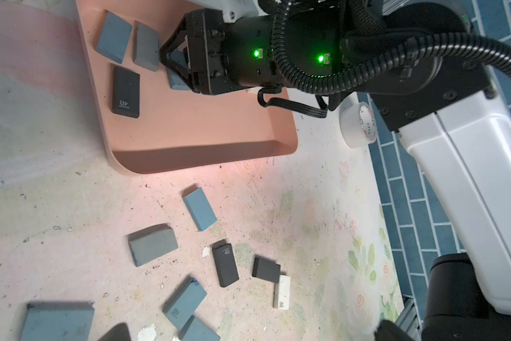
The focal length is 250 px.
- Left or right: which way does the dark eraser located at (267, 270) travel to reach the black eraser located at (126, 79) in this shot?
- left
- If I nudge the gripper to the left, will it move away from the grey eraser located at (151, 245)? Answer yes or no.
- no
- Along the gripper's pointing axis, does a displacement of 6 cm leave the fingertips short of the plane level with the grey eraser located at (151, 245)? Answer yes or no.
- yes
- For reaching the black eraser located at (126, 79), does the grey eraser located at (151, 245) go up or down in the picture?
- up
